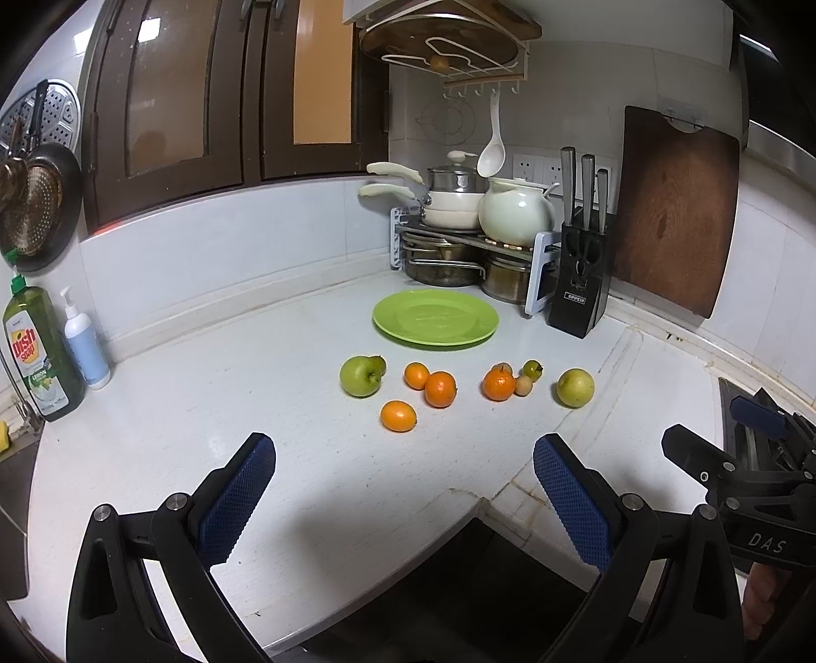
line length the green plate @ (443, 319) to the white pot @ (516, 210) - 0.25 meters
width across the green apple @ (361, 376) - 0.05 meters
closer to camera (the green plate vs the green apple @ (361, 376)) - the green apple
